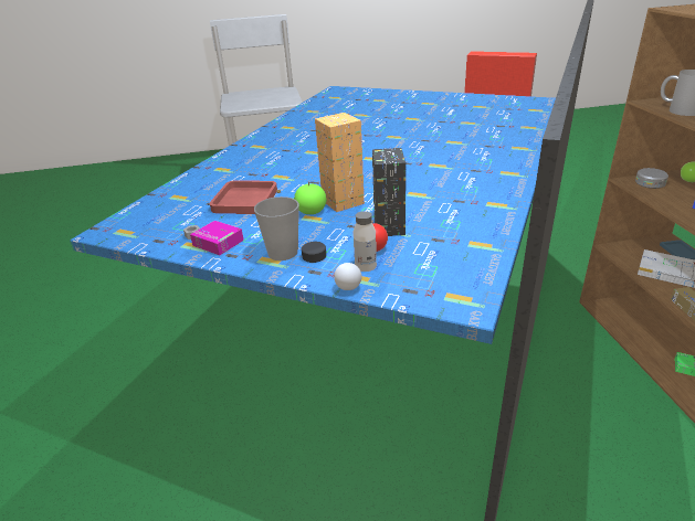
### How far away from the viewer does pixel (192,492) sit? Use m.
about 1.34 m

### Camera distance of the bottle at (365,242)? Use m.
about 0.95 m

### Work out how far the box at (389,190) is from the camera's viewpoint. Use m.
about 1.04 m

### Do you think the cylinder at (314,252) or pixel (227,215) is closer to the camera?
the cylinder at (314,252)

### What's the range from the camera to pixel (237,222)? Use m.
about 1.18 m

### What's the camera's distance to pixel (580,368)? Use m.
about 1.64 m

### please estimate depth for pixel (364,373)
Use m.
about 1.67 m

